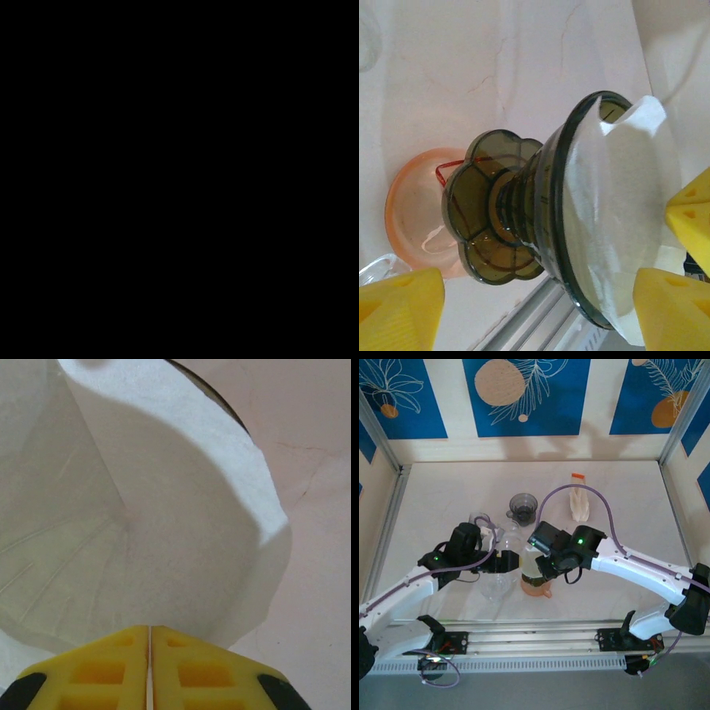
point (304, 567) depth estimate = 26.1 cm
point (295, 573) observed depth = 26.2 cm
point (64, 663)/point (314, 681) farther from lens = point (314, 681)
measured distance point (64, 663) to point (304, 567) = 23.3 cm
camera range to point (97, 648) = 7.3 cm
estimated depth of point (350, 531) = 25.7 cm
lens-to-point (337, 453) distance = 24.8 cm
